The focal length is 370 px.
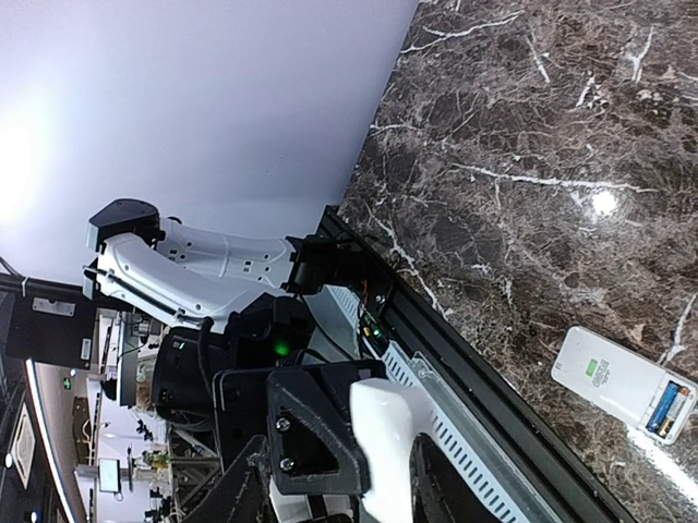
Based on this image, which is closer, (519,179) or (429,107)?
(519,179)

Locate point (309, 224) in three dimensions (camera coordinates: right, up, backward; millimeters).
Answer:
(-63, 79, -790)

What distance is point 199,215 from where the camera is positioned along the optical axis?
68.8 cm

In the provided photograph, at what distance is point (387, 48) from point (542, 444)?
0.72m

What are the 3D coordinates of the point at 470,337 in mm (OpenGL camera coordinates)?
(155, -88, -416)

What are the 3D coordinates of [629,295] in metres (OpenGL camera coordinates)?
(0.256, -0.029, -0.259)

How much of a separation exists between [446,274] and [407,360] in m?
0.13

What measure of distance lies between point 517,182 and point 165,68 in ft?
1.92

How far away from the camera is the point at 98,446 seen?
266.4 centimetres

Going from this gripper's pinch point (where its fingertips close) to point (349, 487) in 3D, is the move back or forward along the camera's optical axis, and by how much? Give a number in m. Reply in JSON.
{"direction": "forward", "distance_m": 0.027}

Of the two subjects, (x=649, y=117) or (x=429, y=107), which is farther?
(x=429, y=107)

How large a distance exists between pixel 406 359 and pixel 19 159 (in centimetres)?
75.5

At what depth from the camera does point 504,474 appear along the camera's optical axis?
12.92 inches

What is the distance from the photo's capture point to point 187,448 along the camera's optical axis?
3.14m

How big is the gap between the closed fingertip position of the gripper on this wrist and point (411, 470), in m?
0.02

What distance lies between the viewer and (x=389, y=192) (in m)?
0.61

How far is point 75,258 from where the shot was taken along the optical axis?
619 mm

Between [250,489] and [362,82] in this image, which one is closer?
[250,489]

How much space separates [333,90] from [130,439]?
3.58 metres

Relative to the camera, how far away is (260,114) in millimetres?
648

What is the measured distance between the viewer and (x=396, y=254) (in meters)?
0.57

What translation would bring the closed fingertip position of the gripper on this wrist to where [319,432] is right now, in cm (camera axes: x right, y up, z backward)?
(-0.8, -1.7, -4.7)

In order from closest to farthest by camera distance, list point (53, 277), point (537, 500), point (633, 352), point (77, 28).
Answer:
point (633, 352), point (537, 500), point (77, 28), point (53, 277)

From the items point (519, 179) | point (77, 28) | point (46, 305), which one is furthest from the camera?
point (46, 305)

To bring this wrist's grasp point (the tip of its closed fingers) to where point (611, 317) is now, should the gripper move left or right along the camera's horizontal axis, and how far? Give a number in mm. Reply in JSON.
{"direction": "right", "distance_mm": 244}

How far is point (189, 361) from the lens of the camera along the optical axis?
24.2cm

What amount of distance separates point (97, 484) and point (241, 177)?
3.29 meters
